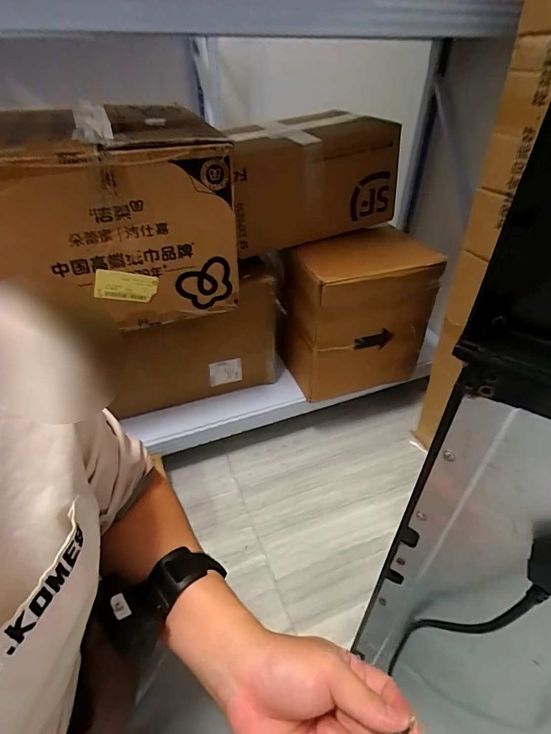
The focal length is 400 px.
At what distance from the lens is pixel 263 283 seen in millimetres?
928

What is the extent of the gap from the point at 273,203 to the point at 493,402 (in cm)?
89.8

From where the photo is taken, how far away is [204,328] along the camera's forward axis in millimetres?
927

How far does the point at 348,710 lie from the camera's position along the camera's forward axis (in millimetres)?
273

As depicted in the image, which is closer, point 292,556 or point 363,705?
point 363,705

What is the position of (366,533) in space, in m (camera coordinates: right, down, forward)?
(0.212, 0.392, 0.926)

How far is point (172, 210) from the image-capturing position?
0.661 meters

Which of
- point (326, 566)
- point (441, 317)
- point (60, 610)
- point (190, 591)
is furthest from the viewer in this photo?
point (441, 317)

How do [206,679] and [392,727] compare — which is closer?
[392,727]

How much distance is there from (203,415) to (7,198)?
63.1cm

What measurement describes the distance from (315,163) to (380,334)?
41.6 cm

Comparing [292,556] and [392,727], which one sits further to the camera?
[292,556]

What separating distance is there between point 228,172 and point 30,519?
59.9 cm

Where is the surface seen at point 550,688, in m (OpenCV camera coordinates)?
(0.224, 0.262, 0.322)

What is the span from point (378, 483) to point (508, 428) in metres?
0.876

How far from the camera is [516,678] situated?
33.9 centimetres

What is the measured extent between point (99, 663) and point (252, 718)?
19.7 cm

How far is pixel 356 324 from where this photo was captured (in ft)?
2.930

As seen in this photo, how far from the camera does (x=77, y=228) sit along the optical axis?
625 mm

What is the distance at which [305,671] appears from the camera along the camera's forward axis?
0.922 ft

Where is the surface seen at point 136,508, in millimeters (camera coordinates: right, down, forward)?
(-140, 142, 397)

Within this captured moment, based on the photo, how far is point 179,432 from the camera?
3.294 feet

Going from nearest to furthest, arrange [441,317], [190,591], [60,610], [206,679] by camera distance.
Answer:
[60,610] < [206,679] < [190,591] < [441,317]
